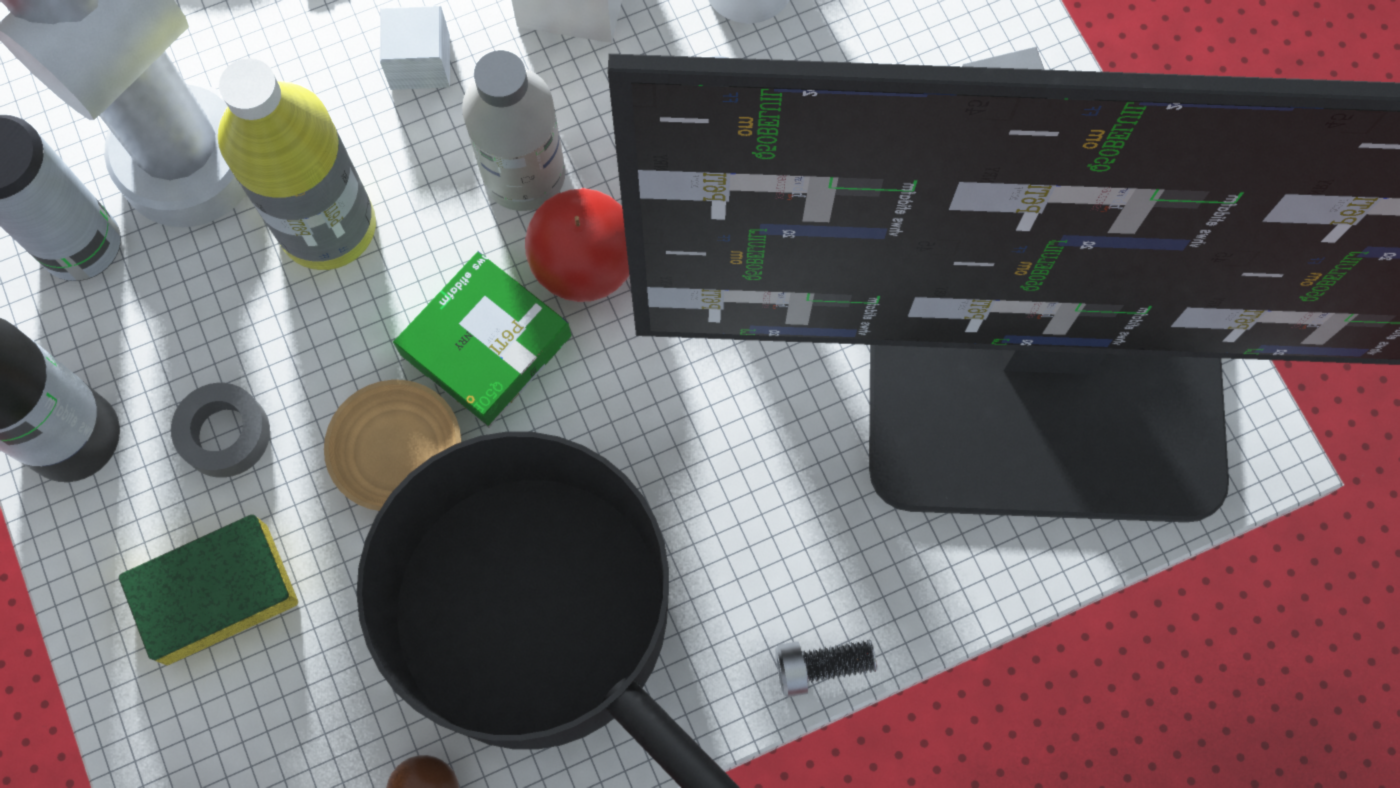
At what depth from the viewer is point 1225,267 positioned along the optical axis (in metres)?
0.77

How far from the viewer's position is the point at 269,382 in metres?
0.98

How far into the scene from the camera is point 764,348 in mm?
989

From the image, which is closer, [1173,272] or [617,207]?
[1173,272]

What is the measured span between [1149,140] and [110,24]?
1.772 feet

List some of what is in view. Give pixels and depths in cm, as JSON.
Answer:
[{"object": "monitor", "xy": [1018, 255], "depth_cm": 77.0}, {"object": "bowl", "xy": [385, 438], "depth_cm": 96.6}]

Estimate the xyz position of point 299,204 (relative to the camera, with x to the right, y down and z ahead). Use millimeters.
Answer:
(-233, -110, 908)

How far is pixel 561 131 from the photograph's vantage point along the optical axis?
1.03m

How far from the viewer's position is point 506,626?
3.058 ft

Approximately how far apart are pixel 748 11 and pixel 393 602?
449 millimetres

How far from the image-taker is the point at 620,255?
3.122 ft

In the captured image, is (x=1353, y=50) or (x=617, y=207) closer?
(x=617, y=207)

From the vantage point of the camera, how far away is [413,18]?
101.2 cm

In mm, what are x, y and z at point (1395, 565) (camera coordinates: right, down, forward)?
(779, 192, 1749)

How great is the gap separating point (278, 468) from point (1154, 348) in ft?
1.74

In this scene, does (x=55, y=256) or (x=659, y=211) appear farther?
(x=55, y=256)

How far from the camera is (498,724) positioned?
915 mm

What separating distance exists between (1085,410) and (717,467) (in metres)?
0.23
